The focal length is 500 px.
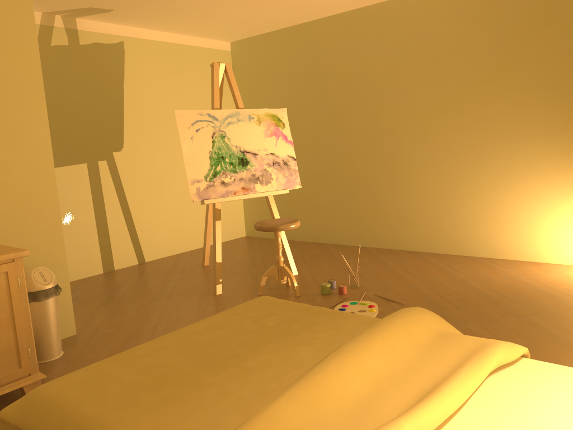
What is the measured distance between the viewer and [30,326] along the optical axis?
232 centimetres

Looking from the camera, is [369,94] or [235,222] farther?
[235,222]

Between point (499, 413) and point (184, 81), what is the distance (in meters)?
4.99

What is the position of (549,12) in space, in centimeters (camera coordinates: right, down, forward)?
(204, -158, 385)

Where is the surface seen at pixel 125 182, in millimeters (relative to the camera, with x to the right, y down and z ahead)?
(-1625, -331, 5014)

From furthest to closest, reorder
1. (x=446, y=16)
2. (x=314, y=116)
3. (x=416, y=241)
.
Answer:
(x=314, y=116), (x=416, y=241), (x=446, y=16)

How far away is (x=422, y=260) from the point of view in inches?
177

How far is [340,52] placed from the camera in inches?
200

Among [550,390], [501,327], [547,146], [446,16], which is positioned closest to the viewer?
[550,390]

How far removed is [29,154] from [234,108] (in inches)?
135

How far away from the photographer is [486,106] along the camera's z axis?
14.0 feet

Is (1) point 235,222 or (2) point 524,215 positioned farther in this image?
(1) point 235,222

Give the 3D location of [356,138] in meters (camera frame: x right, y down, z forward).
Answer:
(0.72, -0.79, 5.12)

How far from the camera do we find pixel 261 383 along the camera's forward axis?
146 cm

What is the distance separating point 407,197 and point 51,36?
3583mm

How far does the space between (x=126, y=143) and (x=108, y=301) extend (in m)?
1.80

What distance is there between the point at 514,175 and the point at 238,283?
250 centimetres

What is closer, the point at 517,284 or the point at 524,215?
the point at 517,284

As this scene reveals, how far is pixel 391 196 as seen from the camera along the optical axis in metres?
4.96

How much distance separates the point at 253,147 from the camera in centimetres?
415

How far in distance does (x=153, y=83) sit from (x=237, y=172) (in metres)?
1.87

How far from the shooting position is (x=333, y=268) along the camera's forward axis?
443cm

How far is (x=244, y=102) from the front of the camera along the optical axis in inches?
238
